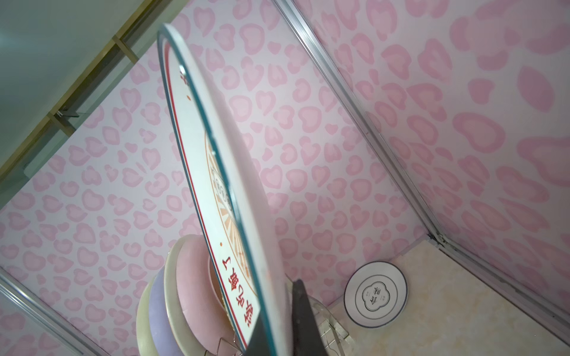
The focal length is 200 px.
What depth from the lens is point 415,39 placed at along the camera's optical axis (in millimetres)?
287

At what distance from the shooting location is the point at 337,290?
27.93 inches

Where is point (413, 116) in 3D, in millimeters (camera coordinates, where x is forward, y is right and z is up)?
(399, 262, 117)

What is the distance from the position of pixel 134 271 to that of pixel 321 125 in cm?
78.8

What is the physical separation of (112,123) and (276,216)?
56.7 cm

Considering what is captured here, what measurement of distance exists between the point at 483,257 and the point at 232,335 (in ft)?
2.105

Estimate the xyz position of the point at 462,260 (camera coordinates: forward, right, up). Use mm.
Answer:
(556, 502, -214)

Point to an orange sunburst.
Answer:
(233,230)

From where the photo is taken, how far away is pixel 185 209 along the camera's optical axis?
2.151ft

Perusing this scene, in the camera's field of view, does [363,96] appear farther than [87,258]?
No

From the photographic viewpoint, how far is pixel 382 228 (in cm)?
66.3

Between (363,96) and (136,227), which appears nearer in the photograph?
(363,96)

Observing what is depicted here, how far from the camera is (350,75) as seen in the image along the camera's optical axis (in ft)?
1.647

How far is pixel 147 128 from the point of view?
606mm

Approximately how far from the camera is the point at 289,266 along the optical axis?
0.691 metres

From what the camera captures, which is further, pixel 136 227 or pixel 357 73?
pixel 136 227

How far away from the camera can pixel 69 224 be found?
2.179ft

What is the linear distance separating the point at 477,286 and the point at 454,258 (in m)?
0.098
